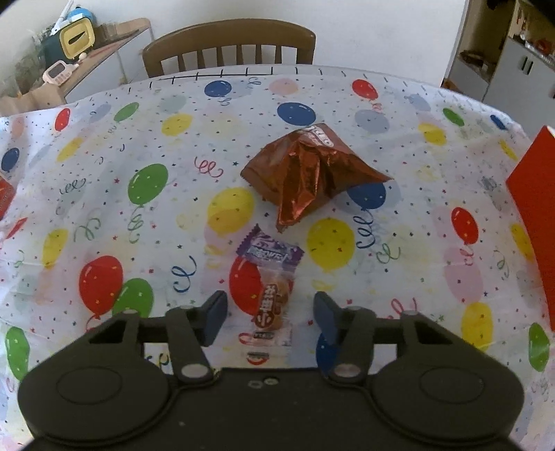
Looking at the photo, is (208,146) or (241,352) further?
(208,146)

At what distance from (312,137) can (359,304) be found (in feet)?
0.387

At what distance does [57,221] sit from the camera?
0.201 m

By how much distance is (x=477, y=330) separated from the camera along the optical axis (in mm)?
146

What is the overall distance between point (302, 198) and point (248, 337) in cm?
9.6

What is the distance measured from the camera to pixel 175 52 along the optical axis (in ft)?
1.692

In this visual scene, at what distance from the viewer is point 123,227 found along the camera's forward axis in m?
0.198

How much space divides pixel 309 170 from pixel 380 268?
3.42 inches

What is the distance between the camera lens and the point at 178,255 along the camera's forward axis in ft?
0.602

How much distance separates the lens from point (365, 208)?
0.675 feet

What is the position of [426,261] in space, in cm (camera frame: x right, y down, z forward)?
(12.2, 2.0, 17.9)

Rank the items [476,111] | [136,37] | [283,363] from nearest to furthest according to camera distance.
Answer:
[283,363]
[476,111]
[136,37]

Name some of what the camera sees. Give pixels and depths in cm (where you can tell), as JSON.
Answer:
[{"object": "purple candy", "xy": [269, 252], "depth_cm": 17.6}, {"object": "yellow container", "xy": [76, 38]}, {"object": "wooden chair", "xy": [229, 33], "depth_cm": 50.6}, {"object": "balloon tablecloth", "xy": [104, 194], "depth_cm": 21.3}, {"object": "side cabinet", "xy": [104, 52], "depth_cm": 47.7}, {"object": "crumpled brown foil bag", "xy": [309, 170], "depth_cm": 16.8}]

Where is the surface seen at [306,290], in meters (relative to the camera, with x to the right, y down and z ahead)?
(0.022, 0.037, 0.170)

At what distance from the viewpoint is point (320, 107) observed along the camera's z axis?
0.286 m

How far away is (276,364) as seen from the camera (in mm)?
145

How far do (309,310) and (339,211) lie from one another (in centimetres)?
8.5
